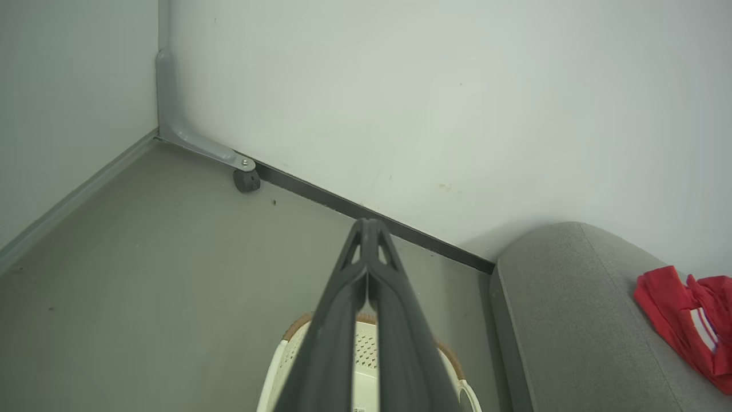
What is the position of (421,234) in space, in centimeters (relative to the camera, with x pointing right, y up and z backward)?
(14.9, -4.6, -78.3)

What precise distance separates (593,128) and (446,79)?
31.2 centimetres

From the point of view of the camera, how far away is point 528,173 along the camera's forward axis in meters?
0.62

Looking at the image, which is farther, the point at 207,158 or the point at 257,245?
the point at 207,158

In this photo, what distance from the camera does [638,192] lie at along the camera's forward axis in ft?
2.01

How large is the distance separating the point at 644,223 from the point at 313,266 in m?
0.82

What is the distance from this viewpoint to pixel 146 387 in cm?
37.4

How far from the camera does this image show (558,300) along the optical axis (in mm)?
546

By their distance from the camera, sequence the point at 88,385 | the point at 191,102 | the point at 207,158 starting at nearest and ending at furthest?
the point at 88,385 < the point at 191,102 < the point at 207,158

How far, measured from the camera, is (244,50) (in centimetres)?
51.5

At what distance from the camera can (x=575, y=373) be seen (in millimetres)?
463

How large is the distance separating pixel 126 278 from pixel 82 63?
1.077ft

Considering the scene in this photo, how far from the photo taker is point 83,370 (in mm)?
352

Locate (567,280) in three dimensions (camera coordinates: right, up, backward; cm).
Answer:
(40.1, -12.6, -54.8)

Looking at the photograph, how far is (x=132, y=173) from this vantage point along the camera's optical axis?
0.56 metres

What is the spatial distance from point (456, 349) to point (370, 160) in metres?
0.48

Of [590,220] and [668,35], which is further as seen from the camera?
[590,220]

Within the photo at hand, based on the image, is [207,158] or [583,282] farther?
[207,158]

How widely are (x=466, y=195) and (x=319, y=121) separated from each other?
15.32 inches

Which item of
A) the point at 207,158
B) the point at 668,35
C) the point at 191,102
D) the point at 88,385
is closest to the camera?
the point at 88,385

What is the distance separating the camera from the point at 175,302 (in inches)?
18.01

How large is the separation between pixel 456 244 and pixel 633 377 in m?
0.46

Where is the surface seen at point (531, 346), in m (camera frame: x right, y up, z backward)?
(0.333, -0.262, -0.555)
